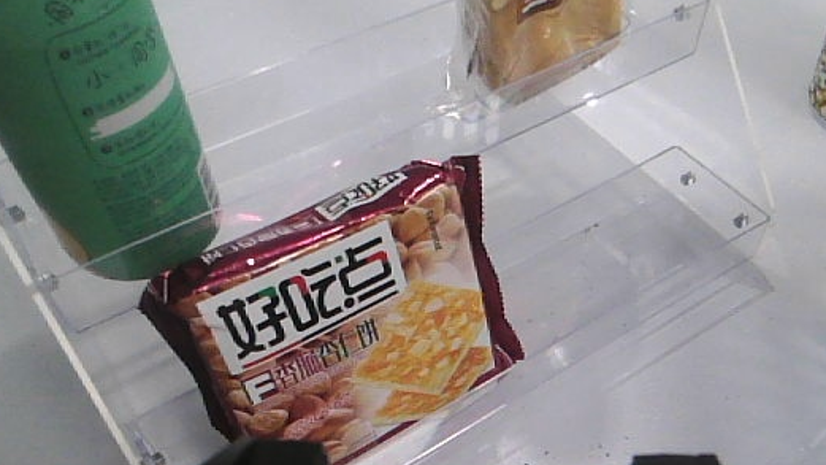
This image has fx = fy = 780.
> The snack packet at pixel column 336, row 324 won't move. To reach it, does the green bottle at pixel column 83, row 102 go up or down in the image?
down
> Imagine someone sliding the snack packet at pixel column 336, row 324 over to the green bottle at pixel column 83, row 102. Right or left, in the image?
left
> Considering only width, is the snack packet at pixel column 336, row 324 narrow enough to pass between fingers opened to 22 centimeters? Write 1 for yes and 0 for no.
1
